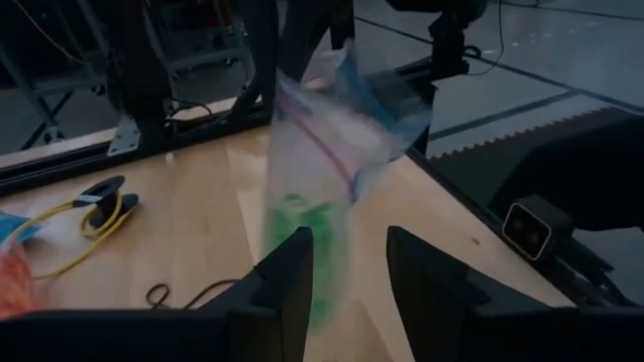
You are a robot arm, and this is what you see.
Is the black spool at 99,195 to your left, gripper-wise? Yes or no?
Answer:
Yes
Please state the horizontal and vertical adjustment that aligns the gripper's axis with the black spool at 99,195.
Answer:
Left by 0.298 m, down by 0.099 m
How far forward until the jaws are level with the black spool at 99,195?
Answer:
~0.283 m
